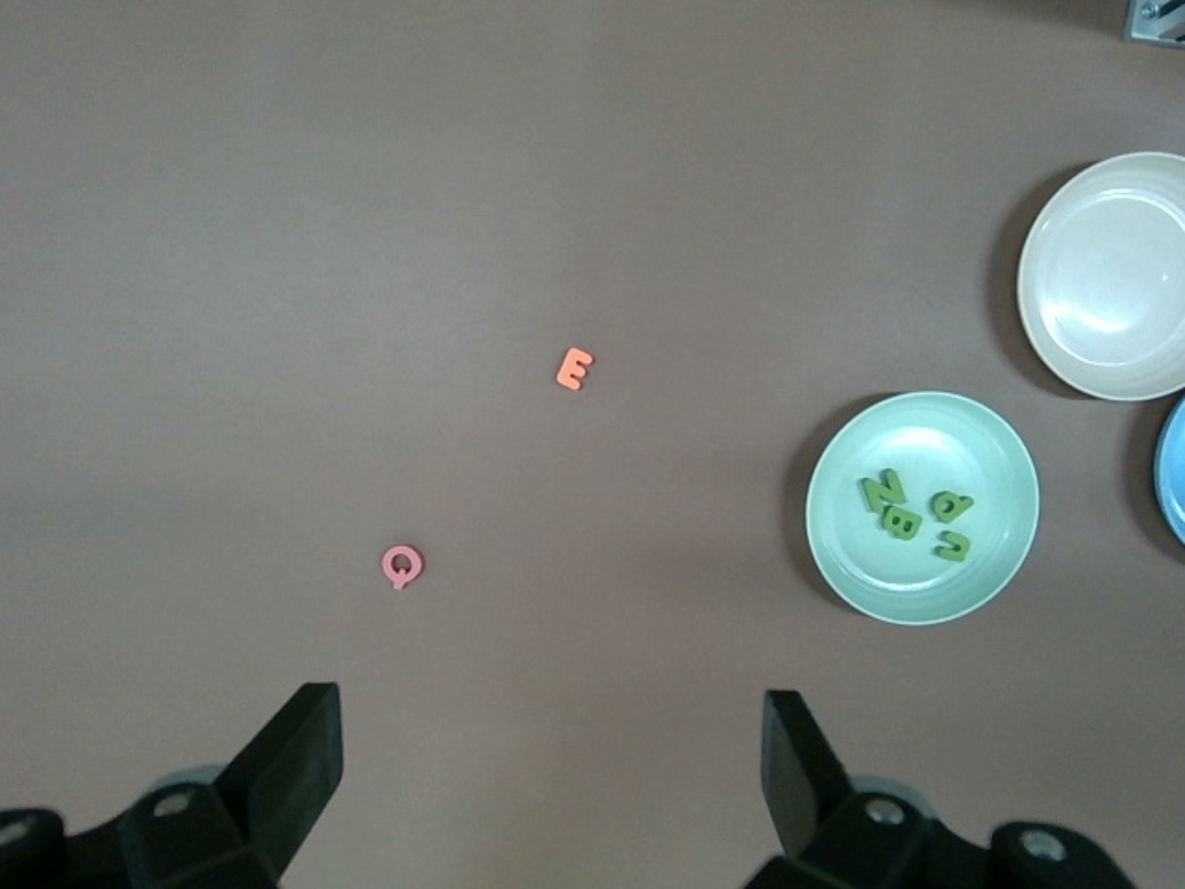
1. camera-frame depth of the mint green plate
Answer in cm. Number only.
61.3
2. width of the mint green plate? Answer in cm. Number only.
19.7
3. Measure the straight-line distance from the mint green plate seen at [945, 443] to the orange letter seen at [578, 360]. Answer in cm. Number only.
32.2
